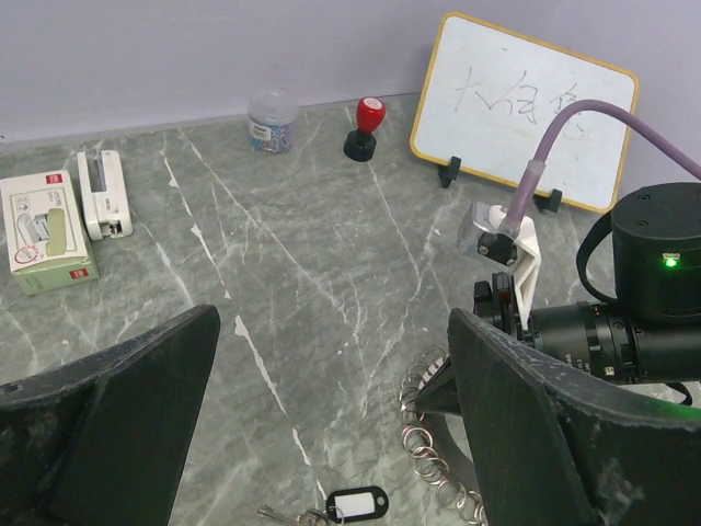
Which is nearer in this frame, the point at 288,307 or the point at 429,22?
the point at 288,307

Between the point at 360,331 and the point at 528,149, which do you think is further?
the point at 528,149

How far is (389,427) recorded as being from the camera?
36.0cm

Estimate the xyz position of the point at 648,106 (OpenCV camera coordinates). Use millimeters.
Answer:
(451, -240, 639)

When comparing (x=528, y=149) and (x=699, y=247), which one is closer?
(x=699, y=247)

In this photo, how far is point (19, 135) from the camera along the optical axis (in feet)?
1.49

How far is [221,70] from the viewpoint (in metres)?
0.53

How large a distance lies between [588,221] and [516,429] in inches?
23.84

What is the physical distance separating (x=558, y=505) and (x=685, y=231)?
0.20 meters

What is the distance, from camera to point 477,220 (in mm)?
260

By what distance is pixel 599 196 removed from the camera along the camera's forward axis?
58.3cm

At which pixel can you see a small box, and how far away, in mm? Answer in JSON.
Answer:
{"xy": [44, 232], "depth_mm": 352}

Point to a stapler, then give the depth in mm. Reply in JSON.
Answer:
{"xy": [104, 195], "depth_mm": 400}

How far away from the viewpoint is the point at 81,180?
0.40 m

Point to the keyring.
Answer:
(433, 466)

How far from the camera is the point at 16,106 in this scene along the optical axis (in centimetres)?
44.3

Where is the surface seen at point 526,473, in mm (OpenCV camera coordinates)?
(35, 41, 84)

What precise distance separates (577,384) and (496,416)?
2.5 cm

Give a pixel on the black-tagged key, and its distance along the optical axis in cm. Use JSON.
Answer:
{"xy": [353, 505], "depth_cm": 31.5}

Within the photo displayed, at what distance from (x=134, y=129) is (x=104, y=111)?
37 mm

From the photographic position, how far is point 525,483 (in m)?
0.09
